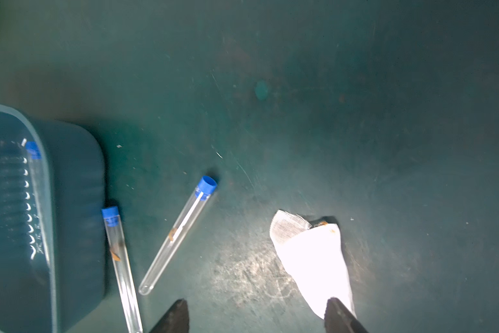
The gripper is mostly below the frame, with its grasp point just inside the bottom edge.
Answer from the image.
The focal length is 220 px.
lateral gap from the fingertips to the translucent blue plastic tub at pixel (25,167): 31 cm to the left.
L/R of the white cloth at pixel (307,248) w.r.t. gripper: Right.
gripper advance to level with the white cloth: 8 cm.
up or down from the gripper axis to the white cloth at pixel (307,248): Down.
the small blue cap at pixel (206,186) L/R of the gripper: Left.
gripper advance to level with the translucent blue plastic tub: 21 cm.
